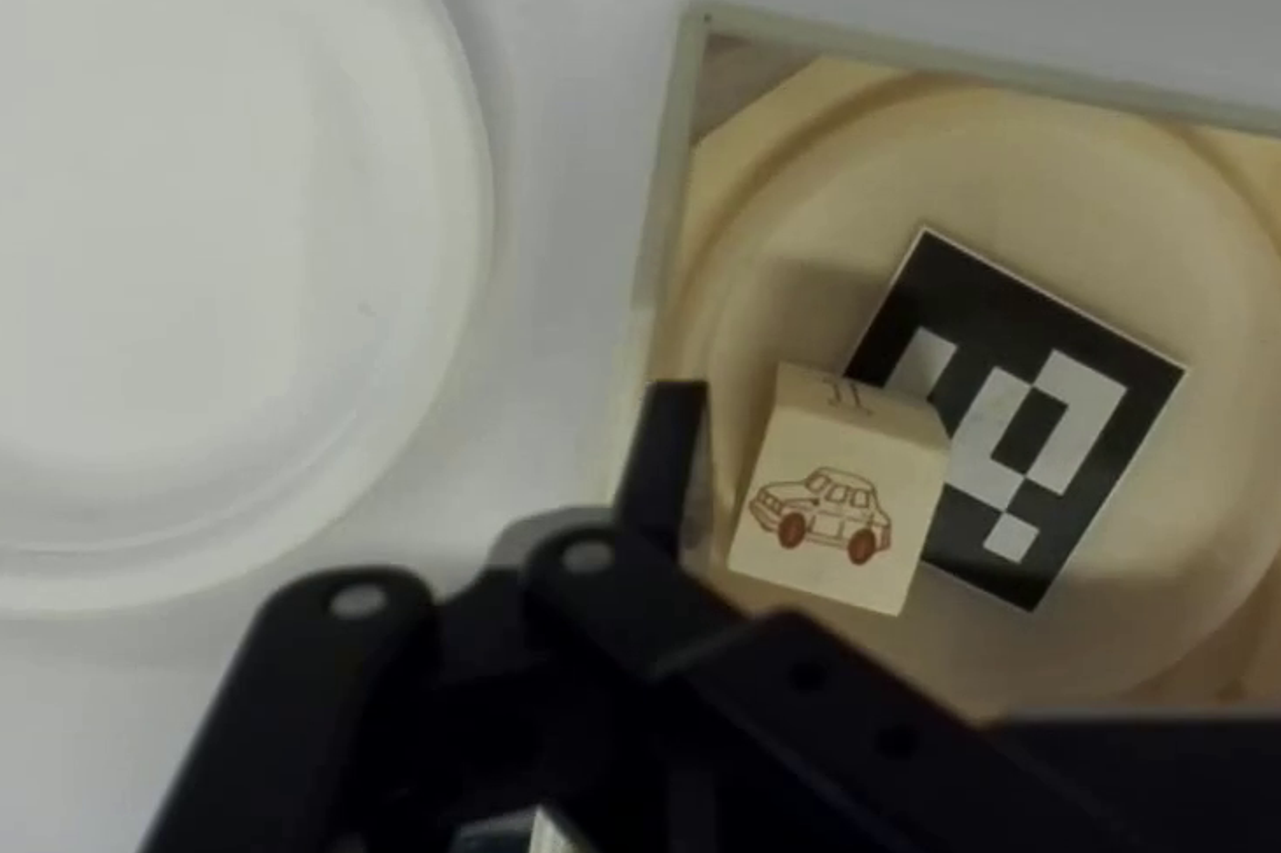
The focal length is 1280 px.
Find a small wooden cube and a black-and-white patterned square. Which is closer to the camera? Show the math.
Small wooden cube: pixel (847, 480), depth ≈ 19.9 cm
Black-and-white patterned square: pixel (1048, 393), depth ≈ 22.6 cm
Compare the depths: 19.9 < 22.6
Closer to the camera: small wooden cube
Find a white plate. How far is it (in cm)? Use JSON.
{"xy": [90, 174], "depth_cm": 21.9}
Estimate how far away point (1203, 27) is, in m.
0.222
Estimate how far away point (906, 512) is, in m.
0.200
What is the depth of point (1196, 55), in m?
0.223
